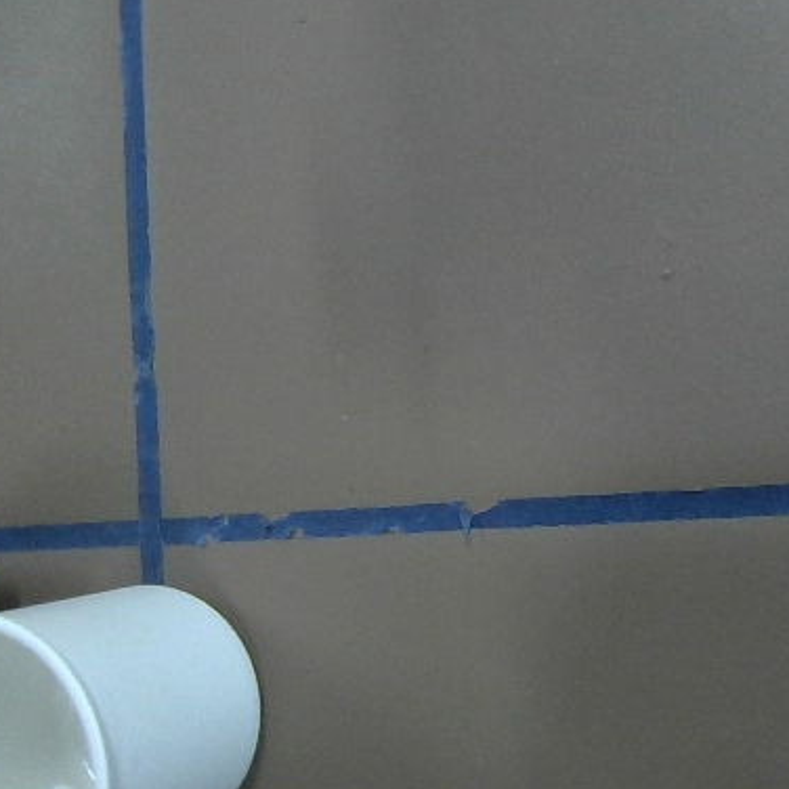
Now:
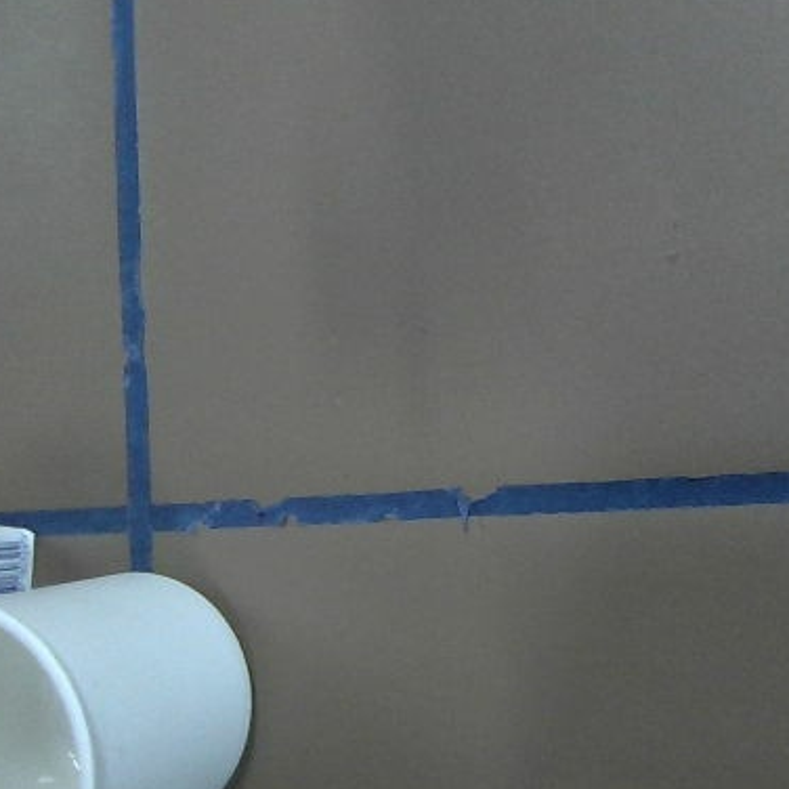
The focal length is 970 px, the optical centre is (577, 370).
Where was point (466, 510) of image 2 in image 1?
[468, 524]
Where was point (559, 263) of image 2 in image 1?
[557, 282]
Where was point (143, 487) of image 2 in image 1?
[154, 502]
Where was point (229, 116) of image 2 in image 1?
[236, 139]
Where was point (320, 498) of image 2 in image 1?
[325, 512]
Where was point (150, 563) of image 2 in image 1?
[161, 576]
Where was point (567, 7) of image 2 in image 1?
[563, 32]
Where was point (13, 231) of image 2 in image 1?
[26, 253]
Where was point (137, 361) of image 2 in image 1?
[147, 379]
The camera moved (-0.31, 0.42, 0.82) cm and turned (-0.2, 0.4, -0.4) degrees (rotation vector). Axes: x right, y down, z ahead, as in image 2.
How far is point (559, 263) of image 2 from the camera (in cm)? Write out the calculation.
Match in image 1: (557, 282)
Lens distortion: small
Corrected for the turn = (557, 282) rotated by (0.2, -0.4, 0.4) degrees = (551, 278)
Parallax in y = 278 - 263 = 15 px
Pixels from centre = 278 - 370 = -92 px
Depth = (focal length * move down - pixels from centre * move ahead) / parallax = (970 * 0.42 - (-92) * 0.82) / 15 = (407.4 - (-75.44)) / 15 = 482.84 / 15 = 32.2 cm
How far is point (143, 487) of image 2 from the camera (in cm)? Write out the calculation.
Match in image 1: (154, 502)
Lens distortion: small
Corrected for the turn = (154, 502) rotated by (0.2, -0.4, 0.4) degrees = (145, 496)
Parallax in y = 496 - 487 = 9 px, too small to triangulate
Depth ~ 35.5 cm
